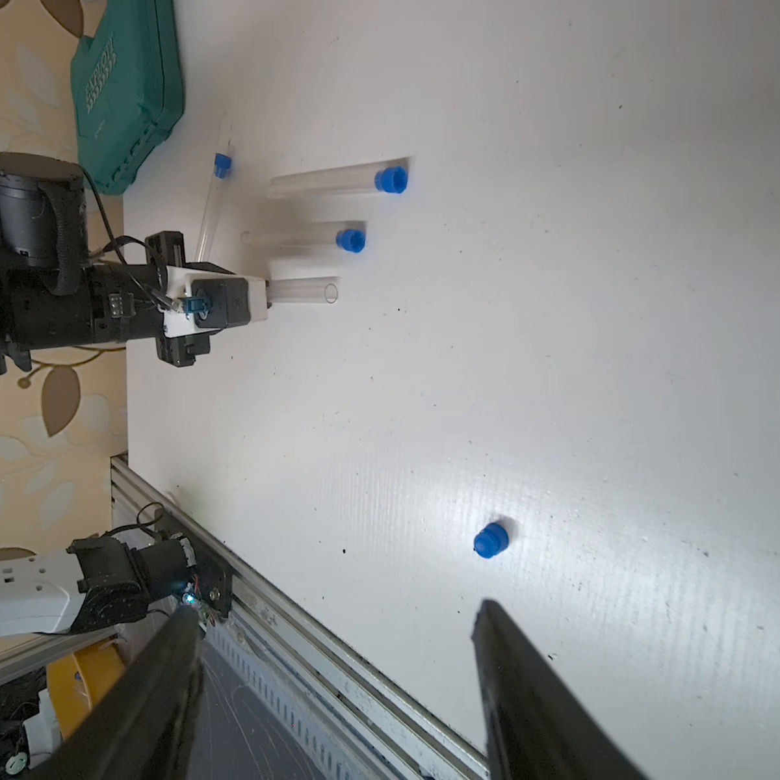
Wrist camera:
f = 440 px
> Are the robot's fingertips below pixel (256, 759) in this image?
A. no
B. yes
A.
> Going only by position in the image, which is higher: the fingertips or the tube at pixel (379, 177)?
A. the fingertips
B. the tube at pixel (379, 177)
B.
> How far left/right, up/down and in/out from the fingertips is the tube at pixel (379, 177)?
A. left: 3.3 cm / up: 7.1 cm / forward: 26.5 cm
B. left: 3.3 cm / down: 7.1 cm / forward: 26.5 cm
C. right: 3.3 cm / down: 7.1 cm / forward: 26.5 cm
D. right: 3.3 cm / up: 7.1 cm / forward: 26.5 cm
D.
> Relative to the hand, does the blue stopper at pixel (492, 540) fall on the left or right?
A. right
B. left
A.
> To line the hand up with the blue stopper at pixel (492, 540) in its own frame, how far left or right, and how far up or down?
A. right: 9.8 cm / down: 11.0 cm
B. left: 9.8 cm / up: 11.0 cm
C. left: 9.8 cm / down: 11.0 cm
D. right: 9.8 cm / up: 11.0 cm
A.
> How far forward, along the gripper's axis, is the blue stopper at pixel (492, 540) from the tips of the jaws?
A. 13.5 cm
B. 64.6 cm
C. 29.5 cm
A.
